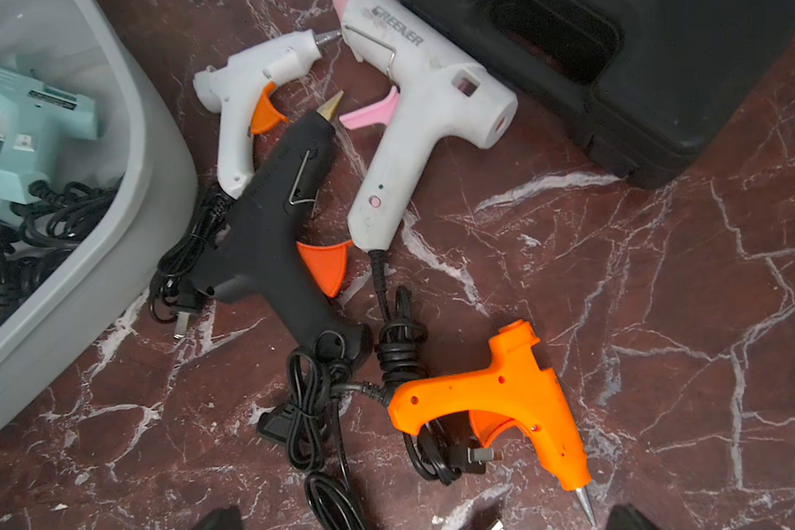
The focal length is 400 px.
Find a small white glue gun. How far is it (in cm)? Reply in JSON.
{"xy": [244, 88], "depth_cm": 30.8}
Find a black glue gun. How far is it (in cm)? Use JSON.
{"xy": [269, 217], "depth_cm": 28.2}
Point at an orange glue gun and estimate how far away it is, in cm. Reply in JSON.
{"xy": [508, 394], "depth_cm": 24.9}
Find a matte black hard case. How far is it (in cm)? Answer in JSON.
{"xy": [691, 76], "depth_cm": 22.1}
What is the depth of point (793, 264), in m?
0.263
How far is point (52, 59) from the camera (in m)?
0.349
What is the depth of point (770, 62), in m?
0.221
